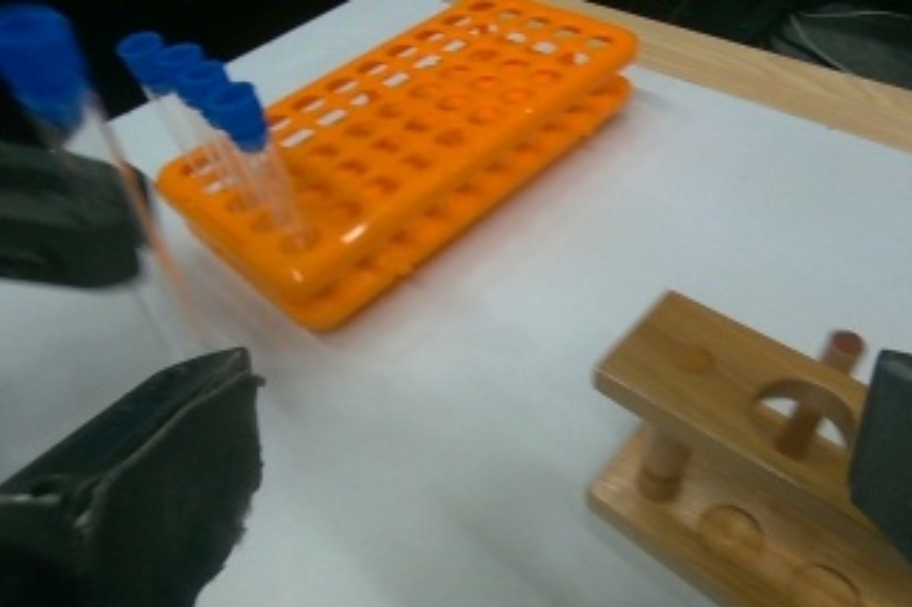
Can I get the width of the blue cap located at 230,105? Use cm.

1.5

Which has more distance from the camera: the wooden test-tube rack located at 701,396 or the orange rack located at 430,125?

orange rack

